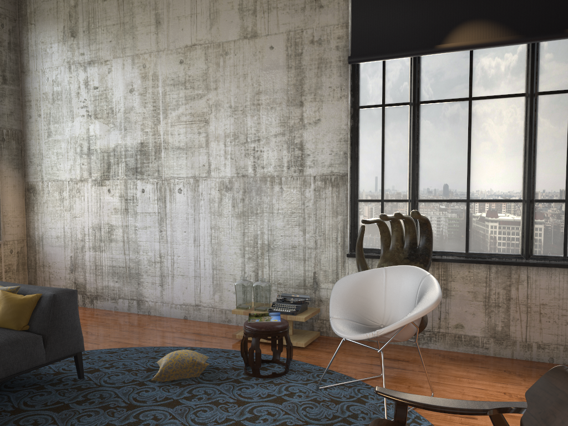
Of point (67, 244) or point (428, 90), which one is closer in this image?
point (428, 90)

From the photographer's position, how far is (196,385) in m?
4.21

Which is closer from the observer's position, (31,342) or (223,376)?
(31,342)

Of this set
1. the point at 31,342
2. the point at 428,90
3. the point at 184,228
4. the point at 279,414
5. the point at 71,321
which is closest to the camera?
the point at 279,414

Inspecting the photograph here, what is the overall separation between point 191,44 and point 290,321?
366 cm

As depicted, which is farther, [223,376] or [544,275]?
[544,275]

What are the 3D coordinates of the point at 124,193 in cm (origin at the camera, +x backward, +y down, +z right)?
(-679, -49, -220)

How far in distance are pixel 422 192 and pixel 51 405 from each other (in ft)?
13.1

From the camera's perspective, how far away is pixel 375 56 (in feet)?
16.9

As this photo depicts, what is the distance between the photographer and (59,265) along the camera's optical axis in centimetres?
739

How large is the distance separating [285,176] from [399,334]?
8.71 feet

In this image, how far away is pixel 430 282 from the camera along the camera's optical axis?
3813 millimetres

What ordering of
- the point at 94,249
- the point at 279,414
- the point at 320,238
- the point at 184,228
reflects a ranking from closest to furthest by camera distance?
the point at 279,414, the point at 320,238, the point at 184,228, the point at 94,249

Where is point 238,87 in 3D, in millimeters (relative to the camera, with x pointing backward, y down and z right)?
(-5971, -1719, -549)

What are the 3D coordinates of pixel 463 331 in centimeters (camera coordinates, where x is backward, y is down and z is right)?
(-508, 106, 185)

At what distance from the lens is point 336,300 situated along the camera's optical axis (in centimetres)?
416

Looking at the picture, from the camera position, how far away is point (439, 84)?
513cm

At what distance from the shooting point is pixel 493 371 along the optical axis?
4534 mm

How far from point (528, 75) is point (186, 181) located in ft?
13.3

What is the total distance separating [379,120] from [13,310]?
3990mm

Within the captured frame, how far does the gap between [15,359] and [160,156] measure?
3404mm

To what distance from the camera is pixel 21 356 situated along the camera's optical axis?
3.80 metres

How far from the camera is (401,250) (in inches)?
191
